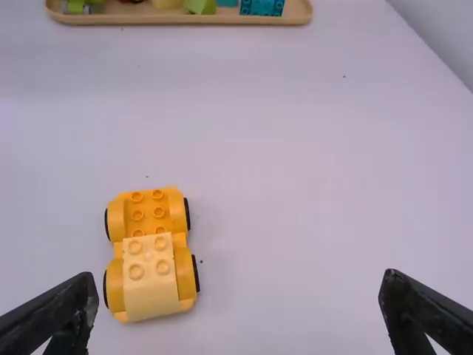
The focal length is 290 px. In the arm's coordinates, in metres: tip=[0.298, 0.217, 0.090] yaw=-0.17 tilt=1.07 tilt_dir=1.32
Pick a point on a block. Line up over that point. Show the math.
Block: at (204, 10)
Going straight down, the gripper lands at: (216, 338)
Error right in the picture ≈ -0.033 m
Error up in the picture ≈ 0.398 m
Picture right, in the arm's axes = (cos(yaw), sin(yaw)) = (cos(-0.17), sin(-0.17)) = (0.986, -0.169)
Picture up, in the arm's axes = (-sin(yaw), cos(yaw)) = (0.169, 0.986)
Move = error right · picture right + error up · picture up = -0.033 · (0.986, -0.169) + 0.398 · (0.169, 0.986) = (0.035, 0.398) m
Goal = tip + move = (0.298, 0.217) + (0.035, 0.398) = (0.333, 0.615) m
Distance to move = √(0.035² + 0.398²) = 0.400 m
Already lined up (within 0.02 m)? 0.400 ≥ 0.02, so no
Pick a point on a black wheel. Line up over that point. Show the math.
Black wheel: at (186, 203)
Going straight down, the gripper lands at: (216, 338)
Error right in the picture ≈ -0.028 m
Error up in the picture ≈ 0.091 m
Picture right, in the arm's axes = (cos(yaw), sin(yaw)) = (cos(-0.17), sin(-0.17)) = (0.986, -0.169)
Picture up, in the arm's axes = (-sin(yaw), cos(yaw)) = (0.169, 0.986)
Move = error right · picture right + error up · picture up = -0.028 · (0.986, -0.169) + 0.091 · (0.169, 0.986) = (-0.012, 0.094) m
Goal = tip + move = (0.298, 0.217) + (-0.012, 0.094) = (0.286, 0.311) m
Distance to move = √((-0.012)² + 0.094²) = 0.095 m
Already lined up (within 0.02 m)? 0.095 ≥ 0.02, so no
